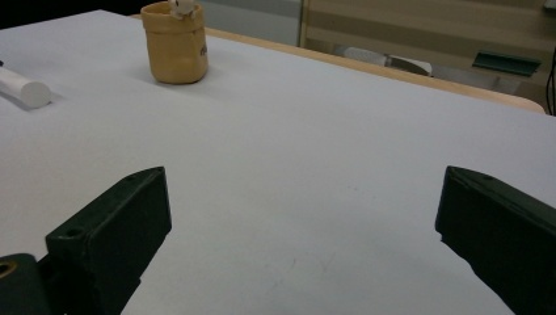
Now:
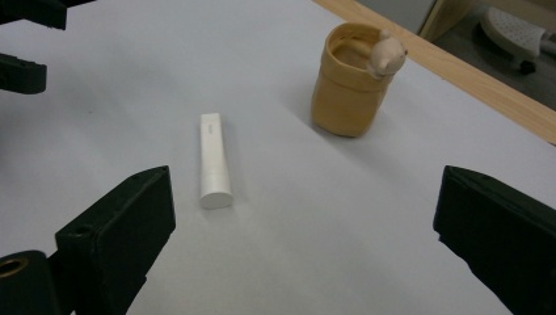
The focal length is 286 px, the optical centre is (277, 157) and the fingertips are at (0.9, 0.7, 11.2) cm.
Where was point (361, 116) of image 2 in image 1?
[187, 59]
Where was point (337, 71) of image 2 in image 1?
[150, 21]
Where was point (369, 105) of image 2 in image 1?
[187, 46]
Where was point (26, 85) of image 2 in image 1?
out of view
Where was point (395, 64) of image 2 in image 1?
[185, 1]
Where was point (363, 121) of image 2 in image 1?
[191, 64]
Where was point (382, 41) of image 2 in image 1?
out of view
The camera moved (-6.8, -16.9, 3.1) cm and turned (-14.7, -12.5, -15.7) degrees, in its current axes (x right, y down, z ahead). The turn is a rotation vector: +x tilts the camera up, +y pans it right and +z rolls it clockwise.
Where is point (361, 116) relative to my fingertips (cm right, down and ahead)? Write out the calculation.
Match in image 1: (187, 59)
Lens distortion: small
Without the rotation = (187, 59) rotated by (14.7, 12.5, 15.7) degrees = (287, -42)
Disparity in y = -42 - 116 = -158 px
Pixels from centre = -42 - 157 = -199 px
Depth = (focal length * move down - pixels from centre * move ahead) / disparity = (286 * (-16.9) - (-199) * 3.1) / (-158) = (-4833.4 - (-616.9)) / (-158) = -4216.5 / (-158) = 26.7 cm
Right of the camera = (x - centre x) * depth / focal length = (361 - 277) * 26.7 / 286 = 7.8 cm
Down from the camera = (y - centre y) * depth / focal length = (116 - 157) * 26.7 / 286 = -3.8 cm
Offset = (right, down, depth) - fingertips = (7.8, -3.8, 26.7) - (0.9, 0.7, 11.2) = (6.9, -4.5, 15.5) cm
Between the fingers? no
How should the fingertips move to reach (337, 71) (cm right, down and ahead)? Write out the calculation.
Match in image 1: (150, 21)
Lens distortion: small
Without the rotation = (150, 21) rotated by (14.7, 12.5, 15.7) degrees = (258, -97)
Disparity in y = -97 - 71 = -168 px
Pixels from centre = -97 - 157 = -254 px
Depth = (focal length * move down - pixels from centre * move ahead) / disparity = (286 * (-16.9) - (-254) * 3.1) / (-168) = (-4833.4 - (-787.4)) / (-168) = -4046 / (-168) = 24.1 cm
Right of the camera = (x - centre x) * depth / focal length = (337 - 277) * 24.1 / 286 = 5.1 cm
Down from the camera = (y - centre y) * depth / focal length = (71 - 157) * 24.1 / 286 = -7.2 cm
Offset = (right, down, depth) - fingertips = (5.1, -7.2, 24.1) - (0.9, 0.7, 11.2) = (4.2, -7.9, 12.9) cm
Between the fingers? no
